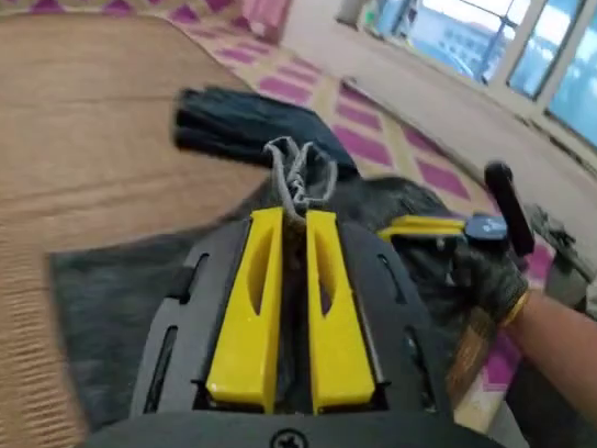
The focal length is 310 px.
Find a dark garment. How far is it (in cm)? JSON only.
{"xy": [224, 123], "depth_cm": 55.2}
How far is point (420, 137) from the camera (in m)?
1.094
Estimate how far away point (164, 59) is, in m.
0.853
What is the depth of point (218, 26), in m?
1.558
